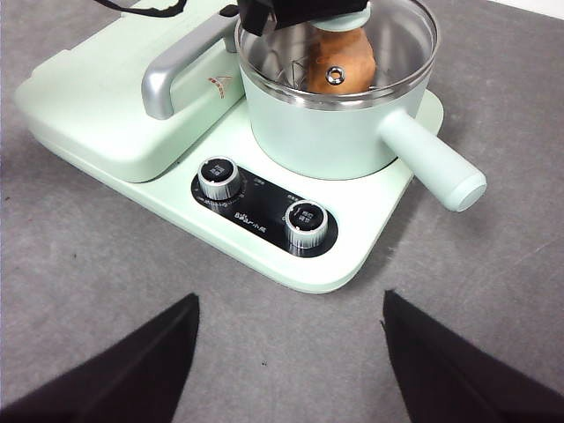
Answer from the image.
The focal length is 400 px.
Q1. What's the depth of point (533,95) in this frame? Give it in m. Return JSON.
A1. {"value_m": 0.489}

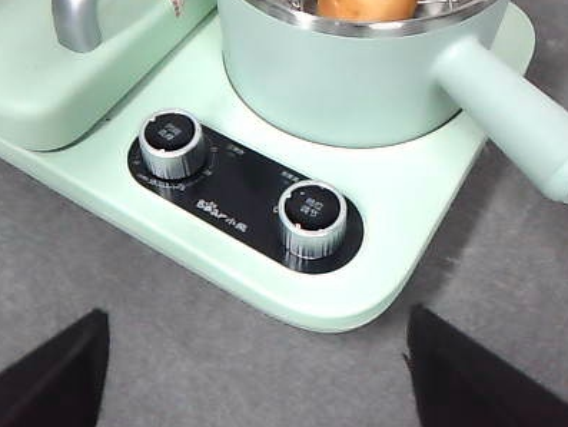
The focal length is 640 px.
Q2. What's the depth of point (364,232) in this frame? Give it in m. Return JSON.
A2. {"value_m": 0.321}

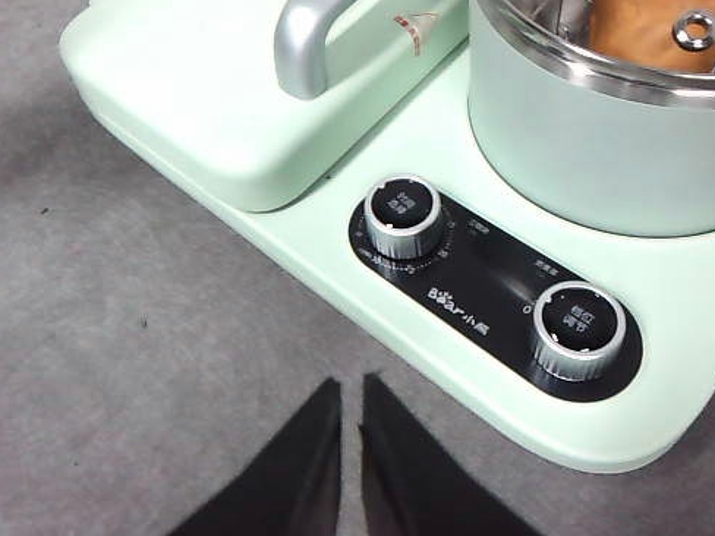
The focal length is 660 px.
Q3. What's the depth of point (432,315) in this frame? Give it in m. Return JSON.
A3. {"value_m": 0.277}

